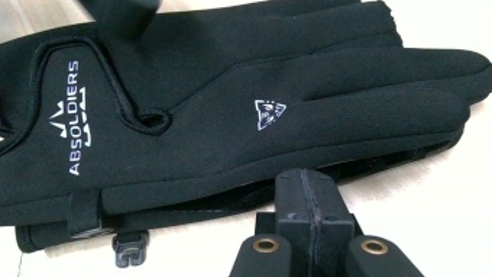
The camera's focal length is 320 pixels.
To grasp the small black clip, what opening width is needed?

Somewhere near 0.013 meters.

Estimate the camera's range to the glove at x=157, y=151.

It's about 0.134 meters away.

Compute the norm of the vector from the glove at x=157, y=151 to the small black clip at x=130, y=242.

They're about 0.040 meters apart.

